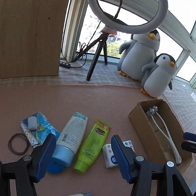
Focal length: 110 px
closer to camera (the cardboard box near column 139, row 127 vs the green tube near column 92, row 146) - the green tube
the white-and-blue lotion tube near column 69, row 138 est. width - 4.7 cm
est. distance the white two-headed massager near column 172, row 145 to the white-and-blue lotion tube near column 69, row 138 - 33.3 cm
